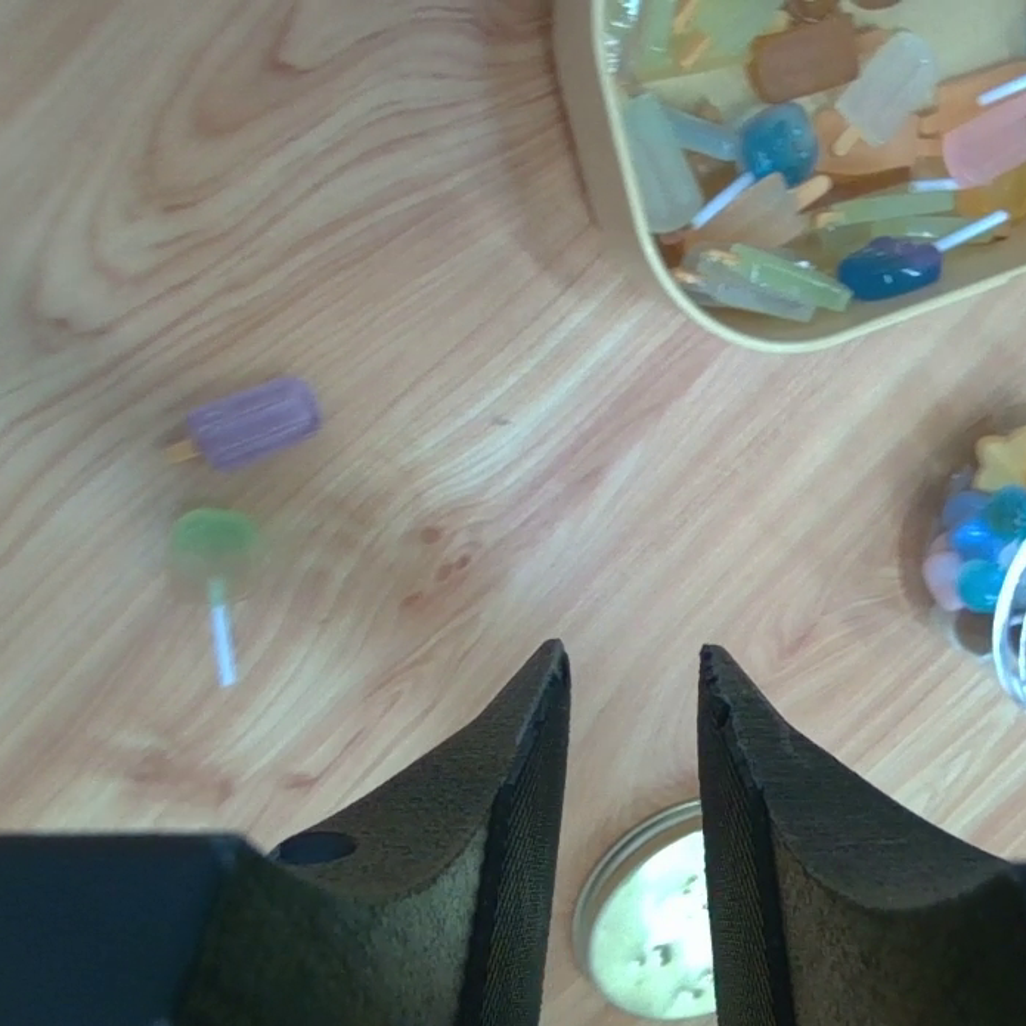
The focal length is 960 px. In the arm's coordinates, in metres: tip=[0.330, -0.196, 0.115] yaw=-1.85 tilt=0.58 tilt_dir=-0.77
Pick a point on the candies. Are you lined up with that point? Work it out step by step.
Candies: at (887, 272)
Going straight down, the gripper lands at: (513, 470)
Gap right in the image ≈ 0.083 m
Gap up in the image ≈ 0.050 m
Image right, in the arm's axes = (cos(yaw), sin(yaw)) = (cos(-1.85), sin(-1.85)) = (-0.276, -0.961)
Image up, in the arm's axes = (-sin(yaw), cos(yaw)) = (0.961, -0.276)
Move = gap right · image right + gap up · image up = 0.083 · (-0.276, -0.961) + 0.050 · (0.961, -0.276) = (0.025, -0.094) m
New position = tip + move = (0.330, -0.196) + (0.025, -0.094) = (0.355, -0.290) m
Distance to move = √(0.025² + (-0.094)²) = 0.097 m
Lined up (within 0.02 m)? 0.097 ≥ 0.02, so no
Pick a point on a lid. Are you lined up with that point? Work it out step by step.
Lid: at (657, 930)
Going straight down, the gripper lands at: (513, 470)
Gap right in the image ≈ 0.038 m
Gap up in the image ≈ -0.154 m
Image right, in the arm's axes = (cos(yaw), sin(yaw)) = (cos(-1.85), sin(-1.85)) = (-0.276, -0.961)
Image up, in the arm's axes = (-sin(yaw), cos(yaw)) = (0.961, -0.276)
Move = gap right · image right + gap up · image up = 0.038 · (-0.276, -0.961) + (-0.154) · (0.961, -0.276) = (-0.158, 0.006) m
New position = tip + move = (0.330, -0.196) + (-0.158, 0.006) = (0.172, -0.190) m
Distance to move = √((-0.158)² + 0.006²) = 0.158 m
Lined up (within 0.02 m)? 0.158 ≥ 0.02, so no
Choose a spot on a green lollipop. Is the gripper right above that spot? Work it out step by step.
Green lollipop: at (211, 551)
Going straight down, the gripper lands at: (513, 470)
Gap right in the image ≈ -0.074 m
Gap up in the image ≈ -0.013 m
Image right, in the arm's axes = (cos(yaw), sin(yaw)) = (cos(-1.85), sin(-1.85)) = (-0.276, -0.961)
Image up, in the arm's axes = (-sin(yaw), cos(yaw)) = (0.961, -0.276)
Move = gap right · image right + gap up · image up = -0.074 · (-0.276, -0.961) + (-0.013) · (0.961, -0.276) = (0.008, 0.075) m
New position = tip + move = (0.330, -0.196) + (0.008, 0.075) = (0.338, -0.121) m
Distance to move = √(0.008² + 0.075²) = 0.075 m
Lined up (within 0.02 m)? 0.075 ≥ 0.02, so no
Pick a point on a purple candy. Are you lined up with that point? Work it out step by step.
Purple candy: at (251, 421)
Going straight down, the gripper lands at: (513, 470)
Gap right in the image ≈ -0.060 m
Gap up in the image ≈ 0.018 m
Image right, in the arm's axes = (cos(yaw), sin(yaw)) = (cos(-1.85), sin(-1.85)) = (-0.276, -0.961)
Image up, in the arm's axes = (-sin(yaw), cos(yaw)) = (0.961, -0.276)
Move = gap right · image right + gap up · image up = -0.060 · (-0.276, -0.961) + 0.018 · (0.961, -0.276) = (0.034, 0.053) m
New position = tip + move = (0.330, -0.196) + (0.034, 0.053) = (0.364, -0.143) m
Distance to move = √(0.034² + 0.053²) = 0.063 m
Lined up (within 0.02 m)? 0.063 ≥ 0.02, so no
